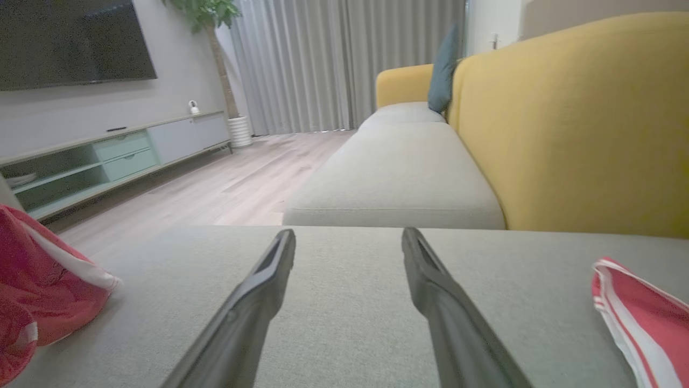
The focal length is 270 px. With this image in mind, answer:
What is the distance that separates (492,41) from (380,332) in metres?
2.40

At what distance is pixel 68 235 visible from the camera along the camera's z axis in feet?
5.31

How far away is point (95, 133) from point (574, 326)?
307.9 centimetres

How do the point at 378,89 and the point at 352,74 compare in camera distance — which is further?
the point at 352,74

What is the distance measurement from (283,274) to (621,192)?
24.56 inches

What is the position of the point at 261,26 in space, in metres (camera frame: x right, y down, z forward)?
(-1.130, -2.587, 3.522)

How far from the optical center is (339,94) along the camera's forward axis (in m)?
3.67

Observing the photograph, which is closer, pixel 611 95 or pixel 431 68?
pixel 611 95

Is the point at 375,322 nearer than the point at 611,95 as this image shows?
Yes

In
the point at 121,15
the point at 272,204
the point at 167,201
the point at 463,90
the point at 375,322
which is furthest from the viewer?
the point at 121,15

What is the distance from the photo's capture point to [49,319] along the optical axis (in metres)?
0.31

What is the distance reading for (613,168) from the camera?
17.12 inches

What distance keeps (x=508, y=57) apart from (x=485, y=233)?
23.33 inches

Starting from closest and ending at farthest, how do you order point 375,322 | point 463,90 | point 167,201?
point 375,322, point 463,90, point 167,201

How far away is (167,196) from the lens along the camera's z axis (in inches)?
79.90

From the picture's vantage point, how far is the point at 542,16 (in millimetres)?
1173

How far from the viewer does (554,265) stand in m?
0.34

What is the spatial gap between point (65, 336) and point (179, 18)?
3745 mm

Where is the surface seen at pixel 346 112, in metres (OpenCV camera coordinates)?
(0.017, -1.477, 3.757)

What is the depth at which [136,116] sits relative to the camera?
96.76 inches

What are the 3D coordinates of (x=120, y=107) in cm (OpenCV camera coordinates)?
(-202.1, -98.4, 230.2)

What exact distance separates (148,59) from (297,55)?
5.982 ft

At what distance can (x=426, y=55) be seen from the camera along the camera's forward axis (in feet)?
10.65
